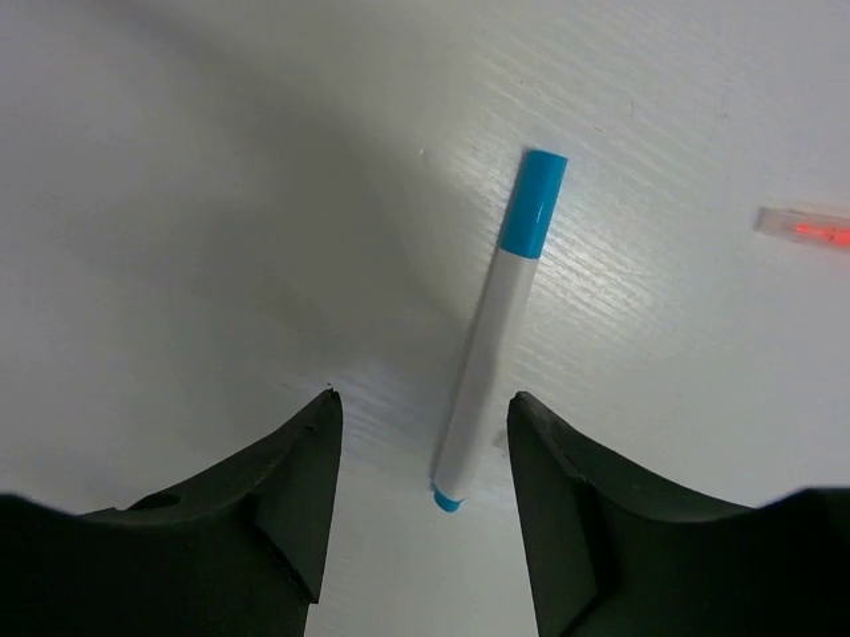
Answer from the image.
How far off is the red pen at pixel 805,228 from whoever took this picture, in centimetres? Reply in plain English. The distance between the lens and the red pen at pixel 805,228 is 16.6 centimetres.
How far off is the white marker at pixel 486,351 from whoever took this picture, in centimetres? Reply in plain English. The distance between the lens and the white marker at pixel 486,351 is 17.2 centimetres.
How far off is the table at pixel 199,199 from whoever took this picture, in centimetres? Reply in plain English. The distance between the lens and the table at pixel 199,199 is 15.2 centimetres.
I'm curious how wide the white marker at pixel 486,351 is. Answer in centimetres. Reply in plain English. The span of the white marker at pixel 486,351 from edge to edge is 1.4 centimetres.
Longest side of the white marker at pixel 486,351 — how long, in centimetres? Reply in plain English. The maximum extent of the white marker at pixel 486,351 is roughly 12.6 centimetres.
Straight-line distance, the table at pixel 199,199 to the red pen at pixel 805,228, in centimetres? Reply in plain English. As the crow flies, the table at pixel 199,199 to the red pen at pixel 805,228 is 18.9 centimetres.
